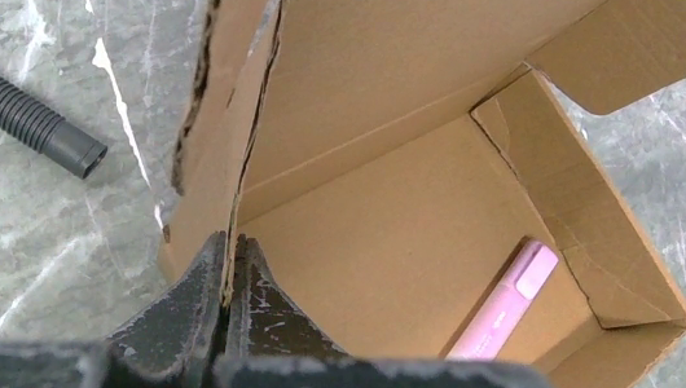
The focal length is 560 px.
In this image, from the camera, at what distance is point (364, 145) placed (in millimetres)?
319

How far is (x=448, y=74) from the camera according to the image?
27.4 centimetres

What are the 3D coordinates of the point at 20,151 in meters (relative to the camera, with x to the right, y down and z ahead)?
(-0.182, -0.024, 0.291)

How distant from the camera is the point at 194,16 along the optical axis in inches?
14.19

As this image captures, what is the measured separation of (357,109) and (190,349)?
6.94 inches

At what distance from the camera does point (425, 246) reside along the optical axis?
1.236ft

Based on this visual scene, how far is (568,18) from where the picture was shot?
12.04 inches

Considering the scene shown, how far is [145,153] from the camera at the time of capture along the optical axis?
321 mm

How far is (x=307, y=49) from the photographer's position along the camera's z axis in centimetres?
14.8

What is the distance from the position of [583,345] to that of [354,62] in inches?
12.20

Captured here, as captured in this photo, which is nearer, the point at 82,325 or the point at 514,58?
the point at 82,325

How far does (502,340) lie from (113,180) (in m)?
0.26

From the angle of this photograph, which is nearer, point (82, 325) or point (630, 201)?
point (82, 325)

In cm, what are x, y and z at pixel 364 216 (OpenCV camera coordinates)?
(1.2, 1.4, 36.5)

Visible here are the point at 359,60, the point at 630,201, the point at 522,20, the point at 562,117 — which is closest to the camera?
the point at 359,60

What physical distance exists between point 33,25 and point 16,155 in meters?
0.09

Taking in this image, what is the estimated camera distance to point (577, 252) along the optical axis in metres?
0.41
